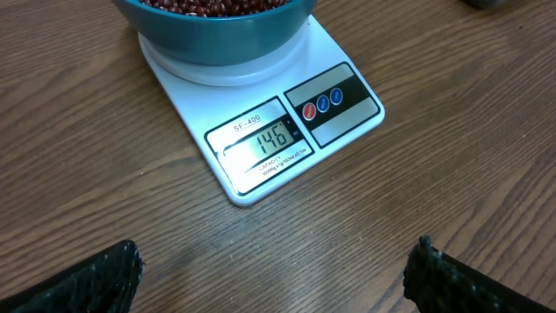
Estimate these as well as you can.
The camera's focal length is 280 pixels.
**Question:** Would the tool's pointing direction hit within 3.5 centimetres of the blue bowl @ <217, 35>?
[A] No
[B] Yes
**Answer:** A

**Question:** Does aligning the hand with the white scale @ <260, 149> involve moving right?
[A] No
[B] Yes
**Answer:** A

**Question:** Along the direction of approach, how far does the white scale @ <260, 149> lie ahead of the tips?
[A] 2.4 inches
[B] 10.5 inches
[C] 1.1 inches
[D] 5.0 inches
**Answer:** D

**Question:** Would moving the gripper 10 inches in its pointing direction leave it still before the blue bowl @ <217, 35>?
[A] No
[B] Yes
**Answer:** A

